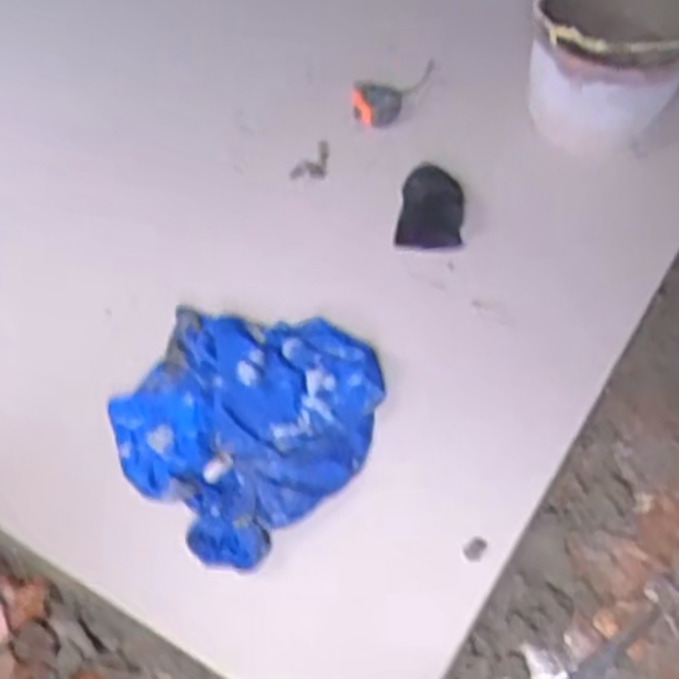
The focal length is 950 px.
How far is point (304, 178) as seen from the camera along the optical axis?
1458 mm

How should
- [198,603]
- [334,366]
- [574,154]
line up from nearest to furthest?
[198,603] < [334,366] < [574,154]

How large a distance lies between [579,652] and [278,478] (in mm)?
400

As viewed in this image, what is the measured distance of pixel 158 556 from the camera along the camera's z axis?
1.079 m

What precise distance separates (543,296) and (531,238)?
0.271 ft

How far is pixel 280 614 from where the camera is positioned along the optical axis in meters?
1.107

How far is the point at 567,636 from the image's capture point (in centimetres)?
110.5

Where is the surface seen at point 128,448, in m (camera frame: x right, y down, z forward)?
(-0.263, 0.135, 1.154)

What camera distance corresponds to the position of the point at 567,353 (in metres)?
1.428

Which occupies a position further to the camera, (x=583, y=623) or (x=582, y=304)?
(x=582, y=304)

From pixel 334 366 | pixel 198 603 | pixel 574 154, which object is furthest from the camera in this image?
pixel 574 154

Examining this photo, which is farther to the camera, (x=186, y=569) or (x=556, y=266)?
(x=556, y=266)

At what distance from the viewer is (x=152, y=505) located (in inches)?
43.62

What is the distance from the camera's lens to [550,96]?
133.2 centimetres

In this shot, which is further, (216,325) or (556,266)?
(556,266)

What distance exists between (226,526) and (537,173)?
0.650 m

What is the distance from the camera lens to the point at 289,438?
1.134 meters

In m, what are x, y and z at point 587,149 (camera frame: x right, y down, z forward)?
(0.335, -0.257, 1.367)

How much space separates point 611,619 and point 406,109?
0.813m

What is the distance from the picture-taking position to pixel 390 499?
1174 millimetres

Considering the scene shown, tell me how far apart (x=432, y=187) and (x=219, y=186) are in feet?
1.109

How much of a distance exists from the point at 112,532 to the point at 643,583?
2.100 feet

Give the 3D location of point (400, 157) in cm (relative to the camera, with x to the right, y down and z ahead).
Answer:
(9.3, -28.7, 155.9)
